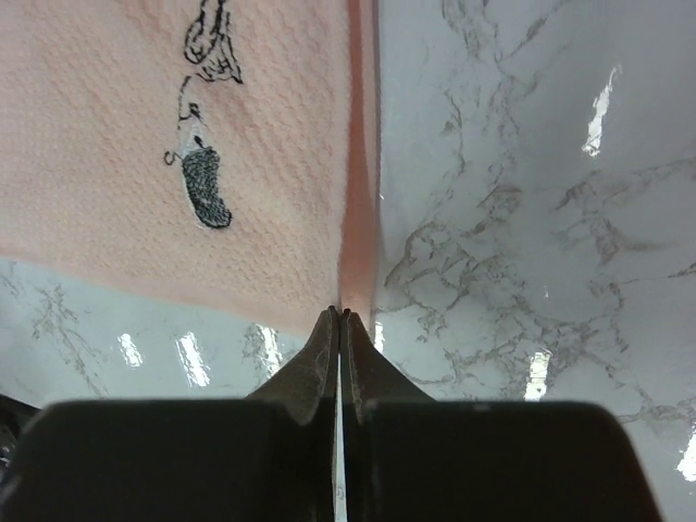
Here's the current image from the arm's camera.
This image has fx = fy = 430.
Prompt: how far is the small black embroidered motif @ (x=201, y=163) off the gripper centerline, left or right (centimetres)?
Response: left: 5.2 cm

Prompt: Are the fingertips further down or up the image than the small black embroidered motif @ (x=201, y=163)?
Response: down

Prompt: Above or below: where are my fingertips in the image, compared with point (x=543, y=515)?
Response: above

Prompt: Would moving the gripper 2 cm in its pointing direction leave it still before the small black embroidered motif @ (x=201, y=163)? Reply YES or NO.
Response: YES

